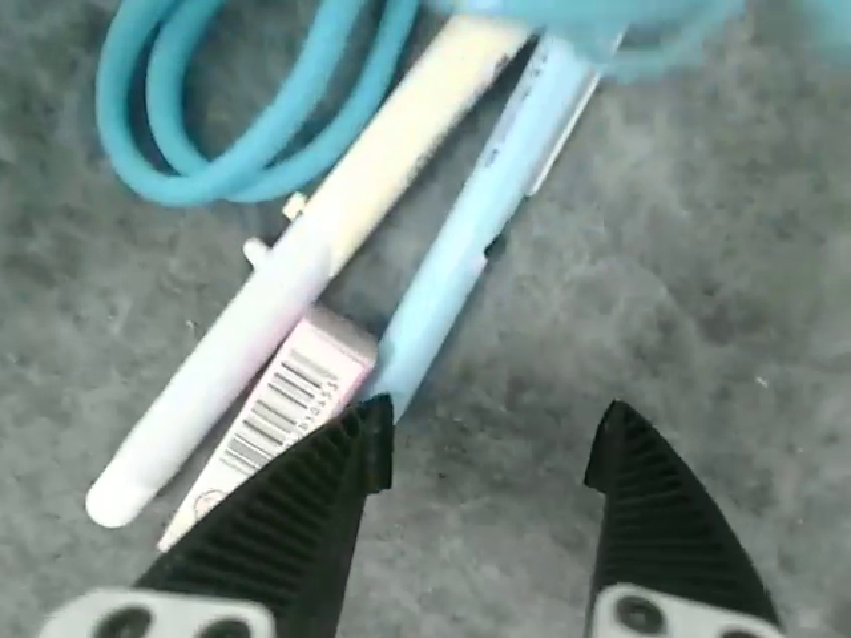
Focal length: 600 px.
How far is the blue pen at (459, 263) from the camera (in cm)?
11.2
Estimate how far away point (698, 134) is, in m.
0.11
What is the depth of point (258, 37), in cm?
10.8
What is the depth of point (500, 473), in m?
0.13
